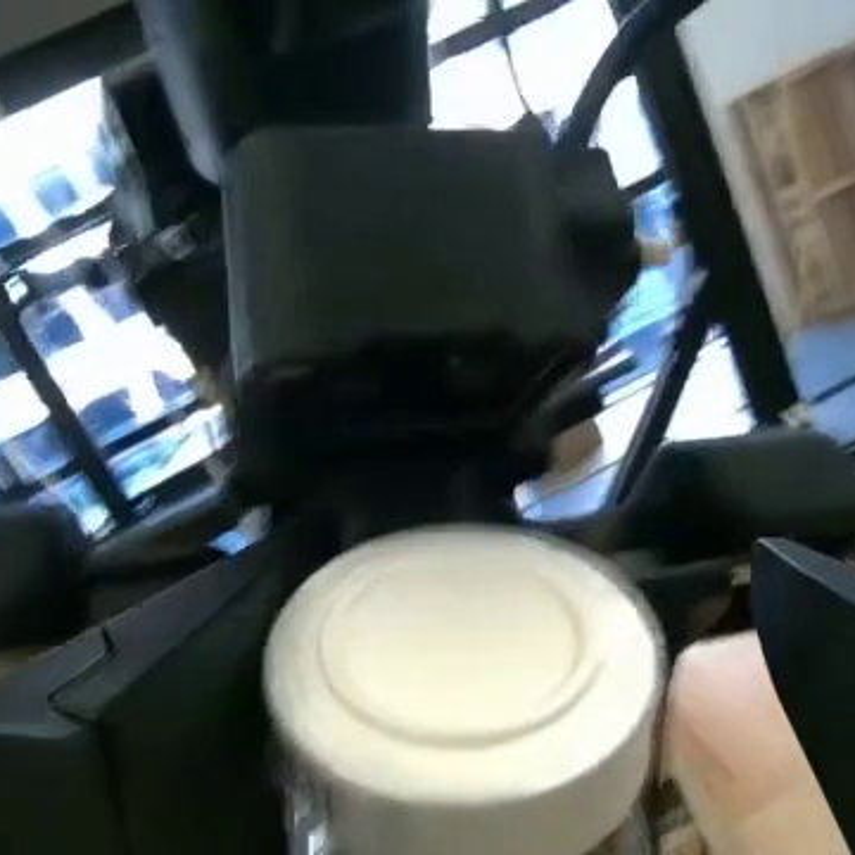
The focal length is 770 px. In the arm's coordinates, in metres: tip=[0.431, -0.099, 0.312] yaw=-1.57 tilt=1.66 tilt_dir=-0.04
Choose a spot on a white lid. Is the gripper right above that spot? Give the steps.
White lid: at (464, 675)
Going straight down, the gripper lands at: (524, 569)
Error right in the picture ~ -0.007 m
Error up in the picture ~ -0.029 m
Picture right, in the arm's axes = (cos(yaw), sin(yaw)) = (cos(-1.57), sin(-1.57)) = (0.001, -1.000)
Picture up, in the arm's axes = (-sin(yaw), cos(yaw)) = (1.000, 0.001)
Move = error right * picture right + error up * picture up = -0.007 * (0.001, -1.000) + (-0.029) * (1.000, 0.001) = (-0.029, 0.007) m
New position = tip + move = (0.431, -0.099) + (-0.029, 0.007) = (0.402, -0.092) m
Length of the move = sqrt((-0.029)**2 + 0.007**2) = 0.030 m
Lined up (within 0.02 m)? 0.030 >= 0.02, so no
